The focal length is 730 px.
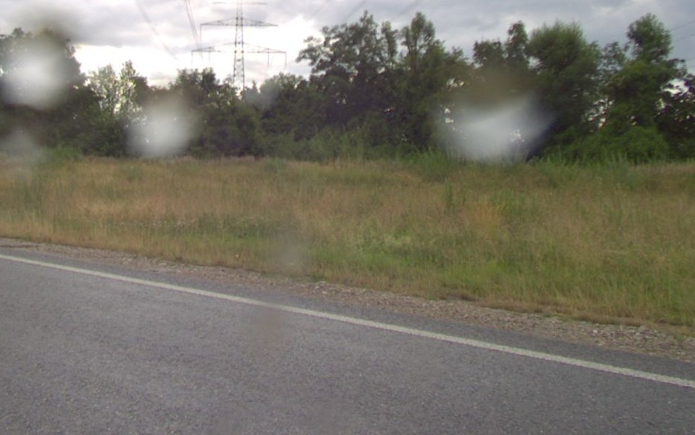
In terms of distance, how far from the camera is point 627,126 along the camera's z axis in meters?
41.9

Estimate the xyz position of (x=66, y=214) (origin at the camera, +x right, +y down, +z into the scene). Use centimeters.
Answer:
(-553, -1, 1387)

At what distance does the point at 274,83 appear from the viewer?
6016cm

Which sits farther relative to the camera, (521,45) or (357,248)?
(521,45)

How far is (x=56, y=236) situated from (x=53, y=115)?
1786 inches

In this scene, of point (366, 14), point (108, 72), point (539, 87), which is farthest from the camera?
point (108, 72)

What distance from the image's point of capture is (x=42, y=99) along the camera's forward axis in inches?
1971

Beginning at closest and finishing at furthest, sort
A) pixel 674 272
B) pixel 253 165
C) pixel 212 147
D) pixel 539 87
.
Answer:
pixel 674 272
pixel 253 165
pixel 212 147
pixel 539 87

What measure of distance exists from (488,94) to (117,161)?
65.9 ft

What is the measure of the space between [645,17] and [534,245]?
36.3 meters

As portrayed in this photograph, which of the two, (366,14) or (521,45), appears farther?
(366,14)

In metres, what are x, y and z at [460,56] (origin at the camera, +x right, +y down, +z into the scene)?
(8.19, -11.59, 55.17)

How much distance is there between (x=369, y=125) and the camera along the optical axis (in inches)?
1726

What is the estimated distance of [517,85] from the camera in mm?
45928

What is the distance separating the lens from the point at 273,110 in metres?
54.6

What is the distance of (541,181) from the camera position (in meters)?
27.4

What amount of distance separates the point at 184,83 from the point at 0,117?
1461 cm

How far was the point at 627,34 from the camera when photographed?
43.2 m

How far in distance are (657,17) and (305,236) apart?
3716cm

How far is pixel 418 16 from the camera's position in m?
47.7

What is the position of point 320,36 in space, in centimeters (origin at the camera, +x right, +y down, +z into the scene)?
(-179, -1191, 4909)

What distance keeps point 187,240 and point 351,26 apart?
38.3 metres

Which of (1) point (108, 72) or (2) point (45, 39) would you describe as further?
(2) point (45, 39)
